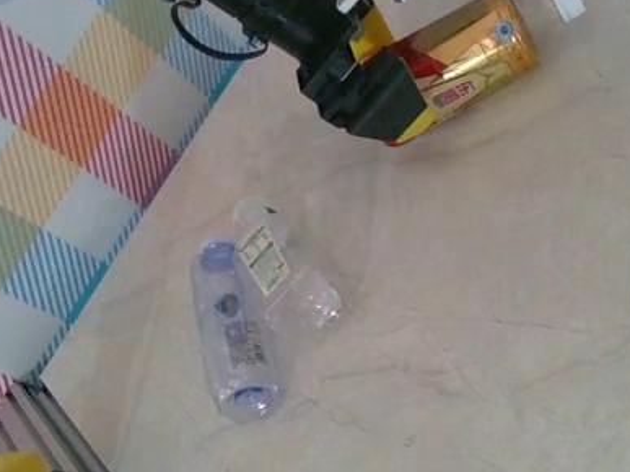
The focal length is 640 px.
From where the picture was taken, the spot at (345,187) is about 22.2 inches away.
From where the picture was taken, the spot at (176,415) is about 22.1 inches away.
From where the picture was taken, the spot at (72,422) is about 26.5 inches away.
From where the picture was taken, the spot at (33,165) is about 30.4 inches away.
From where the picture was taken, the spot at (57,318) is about 32.5 inches away.
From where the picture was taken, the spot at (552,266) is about 15.2 inches away.
